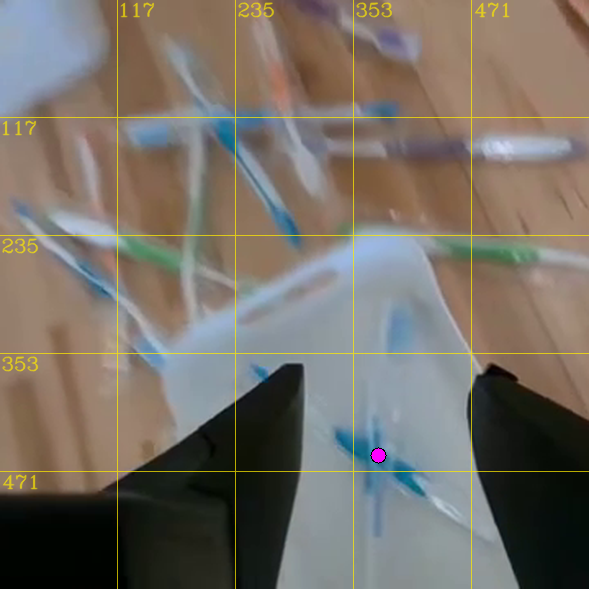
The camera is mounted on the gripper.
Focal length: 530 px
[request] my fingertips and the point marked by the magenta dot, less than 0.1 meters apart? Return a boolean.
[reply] False
